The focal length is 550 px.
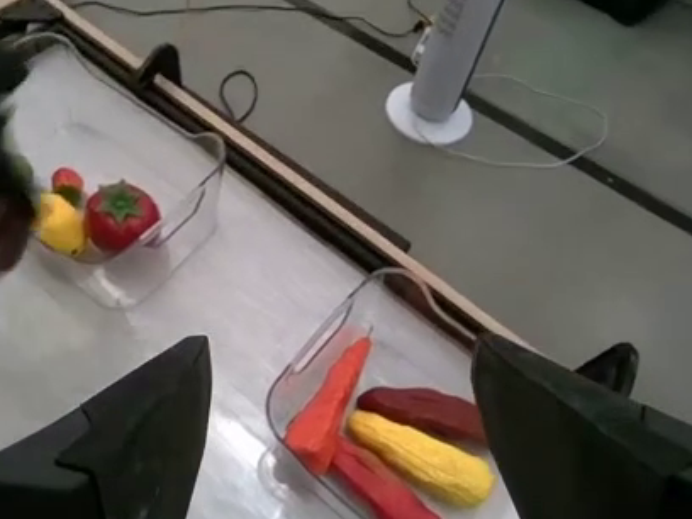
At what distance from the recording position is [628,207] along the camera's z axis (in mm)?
1910

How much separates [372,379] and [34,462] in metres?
0.46

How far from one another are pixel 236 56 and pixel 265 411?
1.83m

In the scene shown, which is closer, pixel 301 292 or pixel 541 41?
pixel 301 292

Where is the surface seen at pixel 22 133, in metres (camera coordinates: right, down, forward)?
(-0.366, -0.144, 0.586)

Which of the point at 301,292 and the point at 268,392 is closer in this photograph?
the point at 268,392

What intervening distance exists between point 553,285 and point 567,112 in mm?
784

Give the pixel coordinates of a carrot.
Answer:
(328, 401)

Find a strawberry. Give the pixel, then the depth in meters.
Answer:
(66, 178), 0.520 meters

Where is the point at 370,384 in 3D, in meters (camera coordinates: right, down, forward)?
(0.021, 0.113, 0.500)

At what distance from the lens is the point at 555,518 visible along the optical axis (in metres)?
0.08

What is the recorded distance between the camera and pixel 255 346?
50.3 cm

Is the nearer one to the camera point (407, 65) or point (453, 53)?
point (453, 53)

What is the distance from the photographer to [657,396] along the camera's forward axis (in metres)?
1.55

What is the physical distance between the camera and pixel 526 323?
1605 mm

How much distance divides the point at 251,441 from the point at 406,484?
0.13 m

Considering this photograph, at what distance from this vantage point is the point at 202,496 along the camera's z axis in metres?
0.43

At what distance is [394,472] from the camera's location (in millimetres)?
442

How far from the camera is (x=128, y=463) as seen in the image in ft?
0.21
